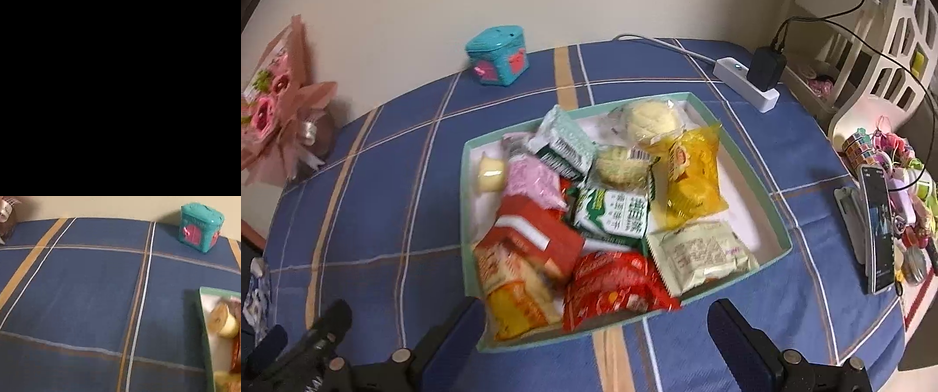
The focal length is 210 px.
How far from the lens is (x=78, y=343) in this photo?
0.867ft

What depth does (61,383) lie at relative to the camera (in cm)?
22.3

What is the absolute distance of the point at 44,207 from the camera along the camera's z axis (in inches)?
20.92

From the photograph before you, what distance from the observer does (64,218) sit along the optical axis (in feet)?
1.78

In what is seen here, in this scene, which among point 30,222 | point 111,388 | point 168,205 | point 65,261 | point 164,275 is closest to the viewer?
point 111,388

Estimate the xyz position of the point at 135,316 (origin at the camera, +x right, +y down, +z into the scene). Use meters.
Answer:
(0.022, 0.031, 0.297)

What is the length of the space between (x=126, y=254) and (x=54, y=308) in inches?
6.96

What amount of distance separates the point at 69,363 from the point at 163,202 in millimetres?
433

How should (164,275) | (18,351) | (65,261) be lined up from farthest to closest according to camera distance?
(65,261), (164,275), (18,351)

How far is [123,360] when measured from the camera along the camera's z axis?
24.7 centimetres

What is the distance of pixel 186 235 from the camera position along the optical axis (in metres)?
0.43

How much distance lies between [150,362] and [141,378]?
2.4cm

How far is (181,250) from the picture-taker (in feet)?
1.40

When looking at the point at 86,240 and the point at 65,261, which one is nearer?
the point at 65,261

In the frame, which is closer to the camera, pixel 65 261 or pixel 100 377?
pixel 100 377

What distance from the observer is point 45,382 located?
223mm

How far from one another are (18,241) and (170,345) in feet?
1.38

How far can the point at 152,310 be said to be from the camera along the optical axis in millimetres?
306

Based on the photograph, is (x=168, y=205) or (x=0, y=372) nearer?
(x=0, y=372)

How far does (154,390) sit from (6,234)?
510mm

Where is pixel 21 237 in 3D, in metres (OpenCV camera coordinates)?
(-0.240, -0.157, 0.484)

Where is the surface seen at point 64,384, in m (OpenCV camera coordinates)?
(-0.066, 0.103, 0.223)

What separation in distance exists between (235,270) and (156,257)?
16.7 cm
